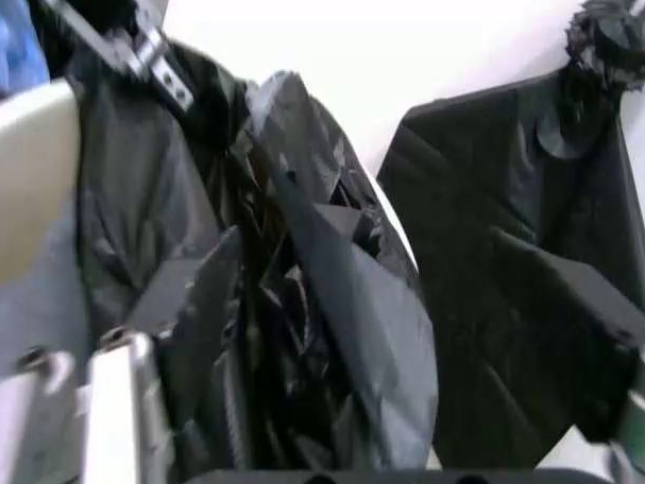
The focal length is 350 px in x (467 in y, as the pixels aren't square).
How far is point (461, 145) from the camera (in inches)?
15.87

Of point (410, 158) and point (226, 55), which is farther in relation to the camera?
point (226, 55)

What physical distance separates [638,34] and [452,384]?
1.068 ft

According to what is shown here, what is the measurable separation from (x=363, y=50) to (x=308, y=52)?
0.336 feet

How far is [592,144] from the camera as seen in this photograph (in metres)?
0.34

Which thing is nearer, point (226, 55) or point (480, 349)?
point (480, 349)

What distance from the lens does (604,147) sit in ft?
1.09

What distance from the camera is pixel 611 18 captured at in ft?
1.02

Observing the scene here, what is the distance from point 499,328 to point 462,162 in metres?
0.15

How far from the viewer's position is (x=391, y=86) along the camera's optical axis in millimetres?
484

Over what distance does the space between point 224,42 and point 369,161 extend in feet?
1.21

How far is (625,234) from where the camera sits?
313 millimetres

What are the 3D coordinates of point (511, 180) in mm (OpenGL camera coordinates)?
(214, 52, -386)

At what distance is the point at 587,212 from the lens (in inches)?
13.26

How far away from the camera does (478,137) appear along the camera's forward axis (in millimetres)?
395

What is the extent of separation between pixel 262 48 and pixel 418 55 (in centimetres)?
29.1

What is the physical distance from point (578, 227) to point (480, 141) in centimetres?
11.9

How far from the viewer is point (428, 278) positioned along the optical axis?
44.2cm

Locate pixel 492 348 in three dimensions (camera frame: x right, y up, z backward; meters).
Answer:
(0.196, -0.092, -0.394)

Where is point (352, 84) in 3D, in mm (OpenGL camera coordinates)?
(45, 179, -519)
